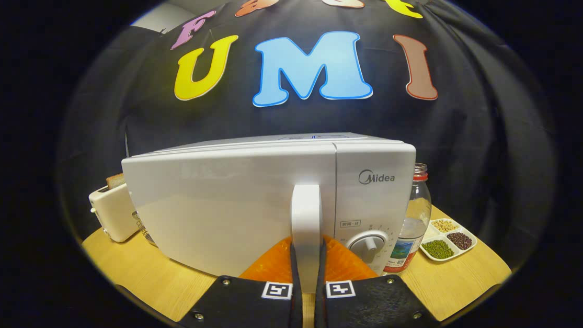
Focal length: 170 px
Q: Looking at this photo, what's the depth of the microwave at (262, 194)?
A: 13.5 centimeters
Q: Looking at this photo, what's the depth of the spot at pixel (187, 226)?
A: 15.6 centimeters
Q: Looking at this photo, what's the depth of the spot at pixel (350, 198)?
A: 12.6 centimeters
